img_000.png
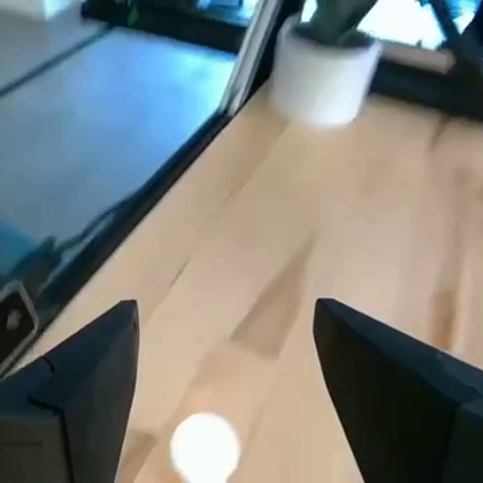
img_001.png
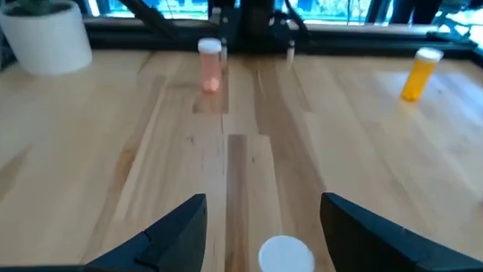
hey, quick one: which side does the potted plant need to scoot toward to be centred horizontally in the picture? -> right
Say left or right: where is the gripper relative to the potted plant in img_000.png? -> left
